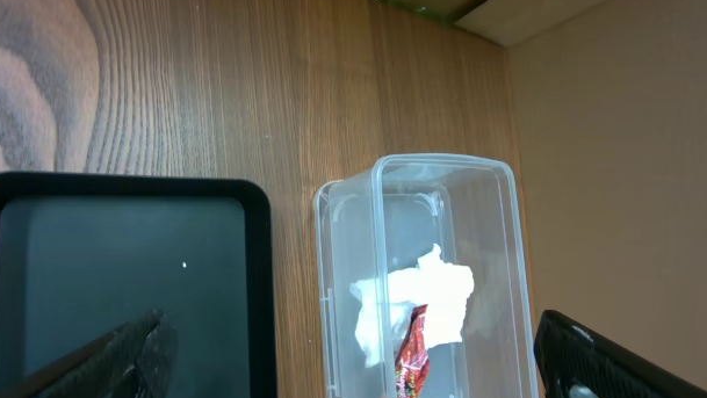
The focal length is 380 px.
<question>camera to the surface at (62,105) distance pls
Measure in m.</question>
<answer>Somewhere near 0.28 meters.</answer>
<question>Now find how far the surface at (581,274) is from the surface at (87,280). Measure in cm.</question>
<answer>About 56 centimeters.</answer>
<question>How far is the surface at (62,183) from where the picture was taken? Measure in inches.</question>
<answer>About 10 inches from the camera.</answer>
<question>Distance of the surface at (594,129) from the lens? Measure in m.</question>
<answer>The camera is 0.50 meters from the surface at (594,129).</answer>
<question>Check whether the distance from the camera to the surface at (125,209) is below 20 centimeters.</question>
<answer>no</answer>
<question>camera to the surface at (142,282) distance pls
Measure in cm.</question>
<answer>Around 29 centimeters.</answer>
